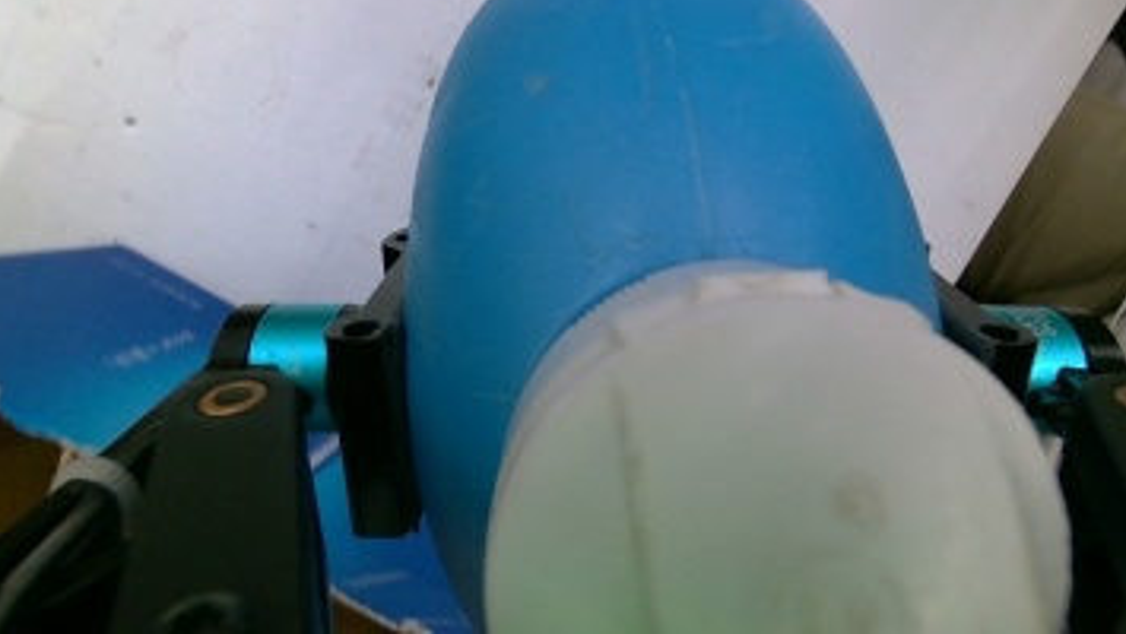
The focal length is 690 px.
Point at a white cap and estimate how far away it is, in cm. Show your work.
Pixel: (778, 470)
Opposite edges: (505, 450), (1045, 450)
Span in pixels = 1045 - 505 = 540 px
Real span ≈ 5.0 cm
Distance = focal length × real span / span in pixels = 690 × 5.0 / 540 = 6.4 cm
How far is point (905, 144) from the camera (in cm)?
36.6
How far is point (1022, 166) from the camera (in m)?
0.372
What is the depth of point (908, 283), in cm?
9.1
